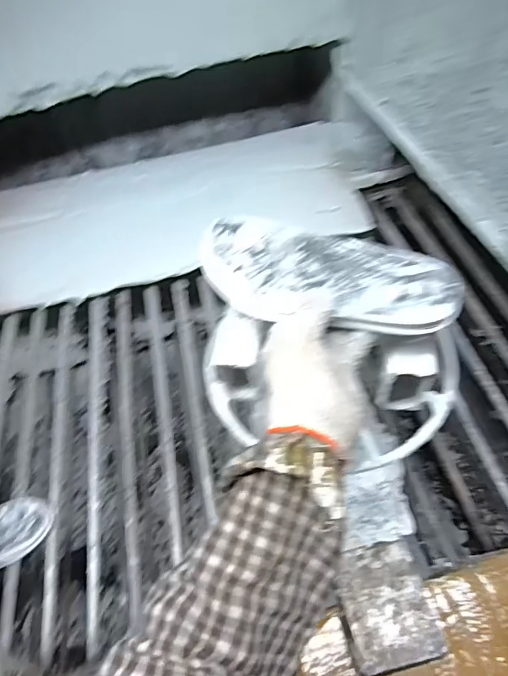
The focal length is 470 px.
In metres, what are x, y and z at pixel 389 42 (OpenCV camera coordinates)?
(0.283, -0.617, 0.969)

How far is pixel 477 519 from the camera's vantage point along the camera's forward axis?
105.7 centimetres

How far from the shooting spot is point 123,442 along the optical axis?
842mm

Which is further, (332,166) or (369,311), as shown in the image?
(332,166)

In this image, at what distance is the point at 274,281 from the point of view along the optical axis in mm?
428

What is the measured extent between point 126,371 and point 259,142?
88.5cm

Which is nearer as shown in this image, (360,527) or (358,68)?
(360,527)

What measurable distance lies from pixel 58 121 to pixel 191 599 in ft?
5.552

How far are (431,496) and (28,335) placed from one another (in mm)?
1039

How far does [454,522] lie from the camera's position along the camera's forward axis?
1.106 meters

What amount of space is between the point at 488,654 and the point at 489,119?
76.7 cm

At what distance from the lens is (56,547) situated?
74.8 centimetres

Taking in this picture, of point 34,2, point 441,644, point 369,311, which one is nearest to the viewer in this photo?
point 369,311

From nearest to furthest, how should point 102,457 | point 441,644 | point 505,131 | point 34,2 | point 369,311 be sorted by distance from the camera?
1. point 369,311
2. point 441,644
3. point 505,131
4. point 102,457
5. point 34,2

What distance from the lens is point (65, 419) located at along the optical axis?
0.903 meters

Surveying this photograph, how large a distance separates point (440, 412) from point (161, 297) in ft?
2.396

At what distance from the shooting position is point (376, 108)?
3.622ft

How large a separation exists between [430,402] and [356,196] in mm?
732

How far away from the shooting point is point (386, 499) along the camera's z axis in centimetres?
63.9

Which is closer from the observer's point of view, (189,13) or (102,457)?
(102,457)

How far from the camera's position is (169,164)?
147.6 cm

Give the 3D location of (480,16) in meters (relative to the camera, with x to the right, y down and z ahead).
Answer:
(0.351, -0.500, 0.721)

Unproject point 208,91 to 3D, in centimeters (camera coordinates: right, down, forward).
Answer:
(-16.8, -91.2, 172.2)
